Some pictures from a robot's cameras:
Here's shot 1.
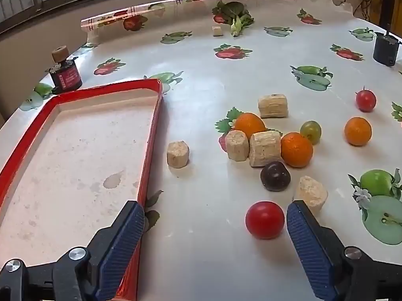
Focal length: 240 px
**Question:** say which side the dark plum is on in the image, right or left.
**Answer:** Right

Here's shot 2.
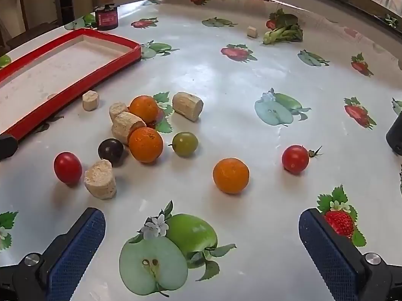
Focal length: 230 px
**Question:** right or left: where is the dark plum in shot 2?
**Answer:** Left

